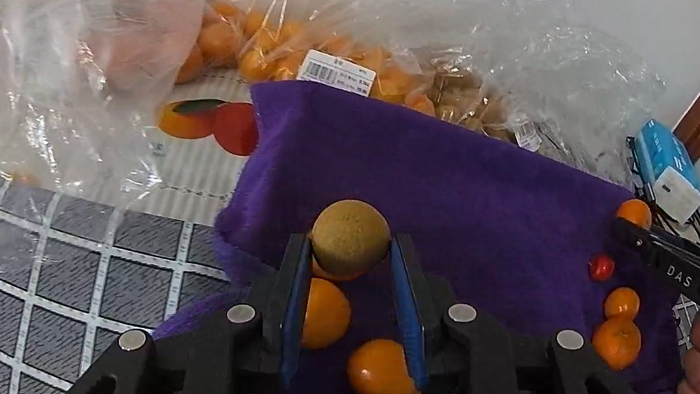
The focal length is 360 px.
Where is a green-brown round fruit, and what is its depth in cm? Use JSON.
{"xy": [350, 236], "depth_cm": 11.7}
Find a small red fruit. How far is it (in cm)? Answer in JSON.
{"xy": [598, 265], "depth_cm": 22.6}
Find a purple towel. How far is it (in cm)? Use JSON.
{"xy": [510, 223], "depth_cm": 25.2}
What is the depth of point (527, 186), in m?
0.270
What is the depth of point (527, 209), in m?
0.266
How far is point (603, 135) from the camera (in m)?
0.355
